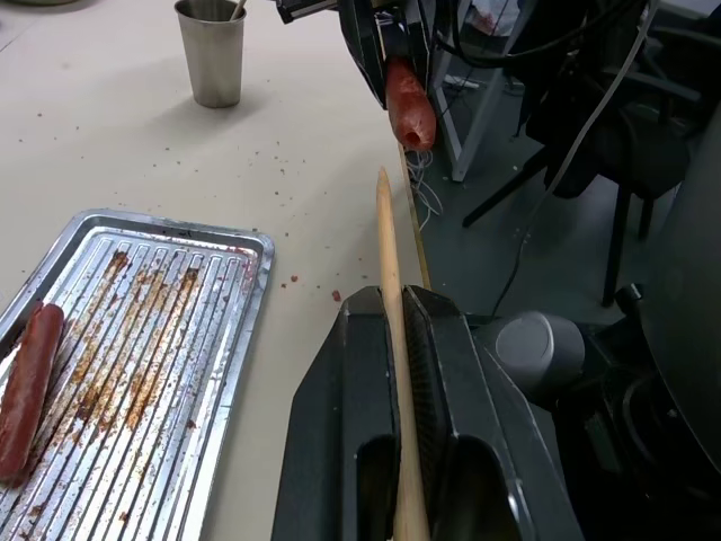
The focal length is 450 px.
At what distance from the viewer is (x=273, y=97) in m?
0.461

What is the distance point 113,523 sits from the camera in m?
0.192

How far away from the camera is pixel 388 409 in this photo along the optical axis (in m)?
0.061

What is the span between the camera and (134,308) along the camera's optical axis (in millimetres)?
264

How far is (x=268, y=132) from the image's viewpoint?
419mm

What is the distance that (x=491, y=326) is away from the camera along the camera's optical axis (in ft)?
1.683

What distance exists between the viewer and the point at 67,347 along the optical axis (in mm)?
243

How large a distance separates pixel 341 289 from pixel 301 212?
81 millimetres

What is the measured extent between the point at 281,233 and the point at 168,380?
0.444 feet

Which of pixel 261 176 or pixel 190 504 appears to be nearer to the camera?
pixel 190 504

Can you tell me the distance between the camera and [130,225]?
0.302 metres

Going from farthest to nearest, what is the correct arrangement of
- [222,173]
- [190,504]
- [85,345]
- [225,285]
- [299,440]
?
[222,173], [225,285], [85,345], [190,504], [299,440]

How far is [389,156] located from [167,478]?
1.079 ft

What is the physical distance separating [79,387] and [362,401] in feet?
0.737

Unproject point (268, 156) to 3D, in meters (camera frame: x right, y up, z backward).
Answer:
(-0.077, 0.103, -0.395)

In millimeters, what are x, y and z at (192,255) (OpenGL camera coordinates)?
(-109, 11, -297)

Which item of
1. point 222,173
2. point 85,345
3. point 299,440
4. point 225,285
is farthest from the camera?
point 222,173

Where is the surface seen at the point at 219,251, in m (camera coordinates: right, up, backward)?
(-0.093, 0.014, -0.304)

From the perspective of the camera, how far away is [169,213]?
0.319m

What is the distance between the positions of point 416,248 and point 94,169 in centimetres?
25.5

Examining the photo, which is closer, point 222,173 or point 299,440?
point 299,440

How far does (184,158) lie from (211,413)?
8.94 inches
